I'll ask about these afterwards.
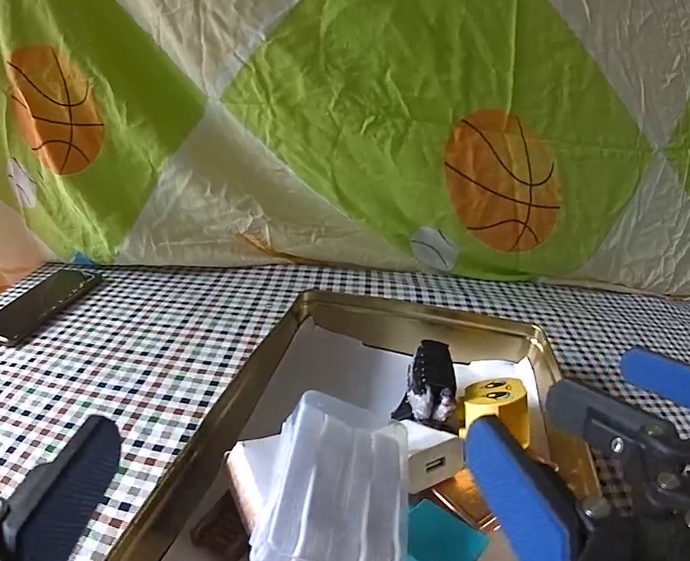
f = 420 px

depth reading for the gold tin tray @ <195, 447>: 180 millimeters
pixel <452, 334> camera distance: 322 millimeters
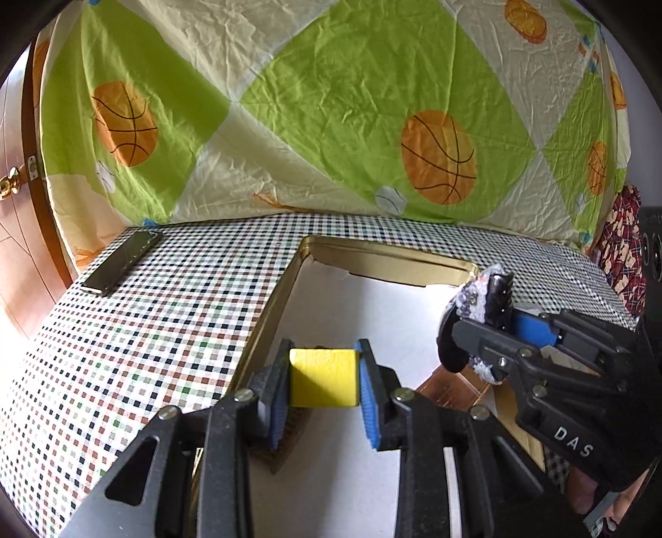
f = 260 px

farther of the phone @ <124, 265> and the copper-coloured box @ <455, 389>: the phone
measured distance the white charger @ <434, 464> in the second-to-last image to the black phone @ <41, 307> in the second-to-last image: 394 millimeters
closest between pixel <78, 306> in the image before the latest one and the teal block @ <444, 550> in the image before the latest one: the teal block @ <444, 550> in the image before the latest one
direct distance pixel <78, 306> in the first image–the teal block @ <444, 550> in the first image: 402 millimeters
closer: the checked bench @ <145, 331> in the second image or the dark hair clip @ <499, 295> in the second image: the dark hair clip
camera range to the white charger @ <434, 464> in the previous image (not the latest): 195 millimeters
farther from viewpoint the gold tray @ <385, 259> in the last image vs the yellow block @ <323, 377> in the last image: the gold tray
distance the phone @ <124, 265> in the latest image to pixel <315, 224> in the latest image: 307 millimeters
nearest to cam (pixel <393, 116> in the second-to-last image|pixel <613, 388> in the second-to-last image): pixel <613, 388> in the second-to-last image
